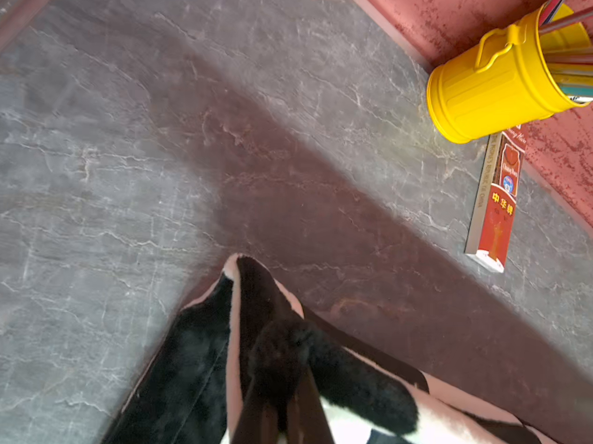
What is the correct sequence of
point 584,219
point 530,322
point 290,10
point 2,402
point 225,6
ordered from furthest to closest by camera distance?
point 584,219 > point 530,322 > point 290,10 > point 225,6 > point 2,402

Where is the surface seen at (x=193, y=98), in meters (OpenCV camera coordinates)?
(-0.084, -0.094, 0.245)

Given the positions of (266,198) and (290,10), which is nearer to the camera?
(266,198)

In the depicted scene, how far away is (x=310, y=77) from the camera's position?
0.30 meters

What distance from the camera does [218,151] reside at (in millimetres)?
252

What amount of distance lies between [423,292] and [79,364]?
0.30 metres

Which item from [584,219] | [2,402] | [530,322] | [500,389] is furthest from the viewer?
[584,219]

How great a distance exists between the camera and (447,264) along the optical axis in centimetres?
36.0

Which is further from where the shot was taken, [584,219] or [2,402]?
[584,219]

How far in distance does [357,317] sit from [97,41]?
0.30m

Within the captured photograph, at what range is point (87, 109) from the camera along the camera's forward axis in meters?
0.21

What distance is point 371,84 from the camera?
33.0 cm

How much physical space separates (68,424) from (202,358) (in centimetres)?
8.5

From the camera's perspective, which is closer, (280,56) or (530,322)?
(280,56)

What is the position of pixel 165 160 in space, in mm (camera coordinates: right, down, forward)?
(-100, -44, 233)

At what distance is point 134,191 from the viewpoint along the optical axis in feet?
0.73

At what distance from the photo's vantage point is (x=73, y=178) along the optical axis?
0.673 feet

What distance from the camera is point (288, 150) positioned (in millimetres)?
281

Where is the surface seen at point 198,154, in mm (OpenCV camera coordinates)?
(-78, -51, 245)

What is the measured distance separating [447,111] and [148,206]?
31.8cm

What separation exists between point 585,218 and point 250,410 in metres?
0.67

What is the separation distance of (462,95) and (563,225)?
283 millimetres

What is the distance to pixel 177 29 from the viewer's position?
9.54 inches
